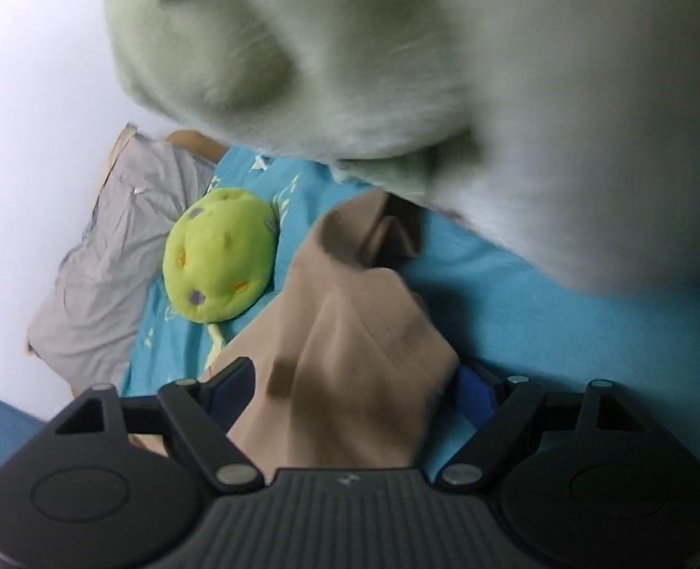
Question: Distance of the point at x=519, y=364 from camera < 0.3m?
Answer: yes

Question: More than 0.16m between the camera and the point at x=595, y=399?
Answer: no

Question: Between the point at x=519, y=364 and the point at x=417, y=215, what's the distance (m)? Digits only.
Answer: 0.080

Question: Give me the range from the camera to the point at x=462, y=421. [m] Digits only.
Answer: 0.119

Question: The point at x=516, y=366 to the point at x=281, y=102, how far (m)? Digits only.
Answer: 0.111

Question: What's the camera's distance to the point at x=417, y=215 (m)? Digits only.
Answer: 0.166

